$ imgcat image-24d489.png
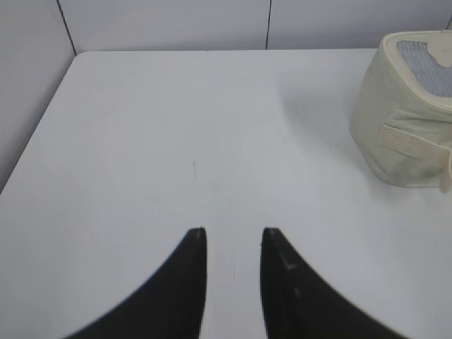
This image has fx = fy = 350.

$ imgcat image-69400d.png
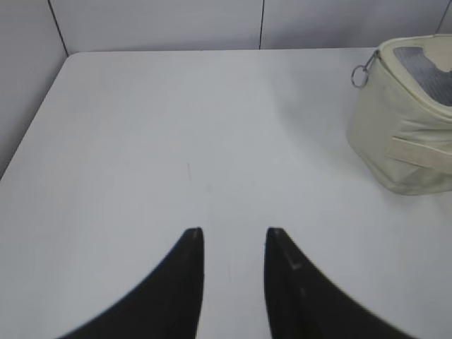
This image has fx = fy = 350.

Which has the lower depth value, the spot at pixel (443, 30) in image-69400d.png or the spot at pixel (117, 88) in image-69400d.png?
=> the spot at pixel (117, 88) in image-69400d.png
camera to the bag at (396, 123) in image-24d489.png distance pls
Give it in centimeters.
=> 42.6 cm
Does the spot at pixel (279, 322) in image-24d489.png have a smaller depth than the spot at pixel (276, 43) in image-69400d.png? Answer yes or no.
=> yes
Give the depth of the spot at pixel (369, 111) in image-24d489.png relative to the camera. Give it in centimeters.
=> 49.1 cm
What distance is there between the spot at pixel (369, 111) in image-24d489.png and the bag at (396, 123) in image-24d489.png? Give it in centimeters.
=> 7.0 cm
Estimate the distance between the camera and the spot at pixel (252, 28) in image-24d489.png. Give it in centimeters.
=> 78.7 cm
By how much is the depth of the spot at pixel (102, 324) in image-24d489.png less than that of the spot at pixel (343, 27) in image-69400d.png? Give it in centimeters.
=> 74.2 cm
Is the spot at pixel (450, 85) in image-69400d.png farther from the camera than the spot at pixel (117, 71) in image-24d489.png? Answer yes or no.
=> no
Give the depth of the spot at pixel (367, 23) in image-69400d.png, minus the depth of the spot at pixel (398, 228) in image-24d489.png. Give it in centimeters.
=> 36.9 cm
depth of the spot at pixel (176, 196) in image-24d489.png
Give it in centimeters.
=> 47.4 cm
